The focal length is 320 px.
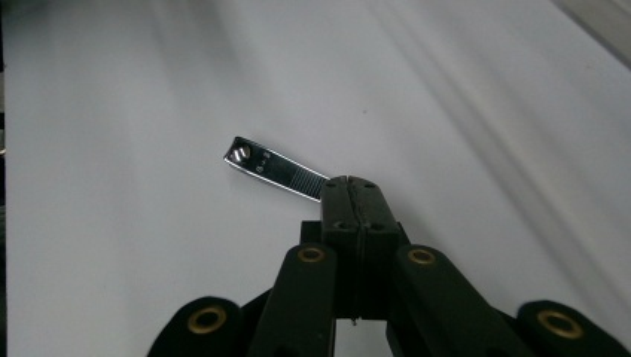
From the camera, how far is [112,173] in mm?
156

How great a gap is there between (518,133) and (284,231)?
0.09 metres

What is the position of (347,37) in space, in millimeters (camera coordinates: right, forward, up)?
(15, 150, 66)

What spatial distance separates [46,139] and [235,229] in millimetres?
130

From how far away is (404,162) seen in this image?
123mm

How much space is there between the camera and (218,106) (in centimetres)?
15.4

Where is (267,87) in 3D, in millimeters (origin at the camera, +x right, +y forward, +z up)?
(-22, 151, 43)

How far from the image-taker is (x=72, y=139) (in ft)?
0.56

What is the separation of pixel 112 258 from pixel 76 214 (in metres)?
0.03

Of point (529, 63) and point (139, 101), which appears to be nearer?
point (529, 63)

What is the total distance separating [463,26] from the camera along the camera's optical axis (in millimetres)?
137

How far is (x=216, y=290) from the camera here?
123mm

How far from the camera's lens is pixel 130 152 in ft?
0.52

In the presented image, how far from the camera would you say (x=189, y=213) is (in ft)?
0.45

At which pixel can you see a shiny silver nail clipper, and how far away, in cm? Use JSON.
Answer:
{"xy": [276, 171], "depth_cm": 12.5}

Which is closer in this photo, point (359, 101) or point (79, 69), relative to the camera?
point (359, 101)

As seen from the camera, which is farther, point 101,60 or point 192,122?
point 101,60

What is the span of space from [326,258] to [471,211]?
2.67 inches
